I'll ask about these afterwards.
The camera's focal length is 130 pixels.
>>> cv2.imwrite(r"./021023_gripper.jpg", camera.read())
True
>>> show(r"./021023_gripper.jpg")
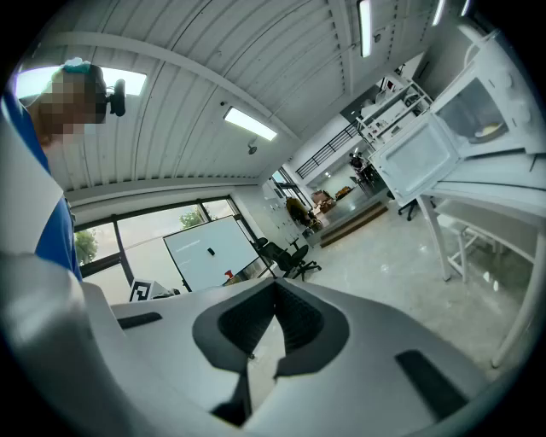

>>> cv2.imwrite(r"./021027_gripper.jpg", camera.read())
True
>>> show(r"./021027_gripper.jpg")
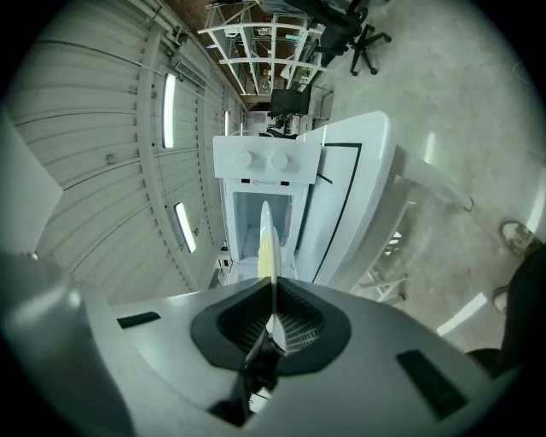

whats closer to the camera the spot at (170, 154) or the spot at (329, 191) spot at (329, 191)
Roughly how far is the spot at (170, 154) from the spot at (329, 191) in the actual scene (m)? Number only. 3.02
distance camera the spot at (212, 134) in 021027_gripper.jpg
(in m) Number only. 3.28
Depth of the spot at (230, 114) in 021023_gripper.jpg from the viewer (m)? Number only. 1.36
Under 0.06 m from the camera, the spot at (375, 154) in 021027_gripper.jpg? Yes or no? no
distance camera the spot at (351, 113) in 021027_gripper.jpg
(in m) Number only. 1.10
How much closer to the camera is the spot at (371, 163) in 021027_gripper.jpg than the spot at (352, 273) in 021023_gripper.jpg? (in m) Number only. 1.28
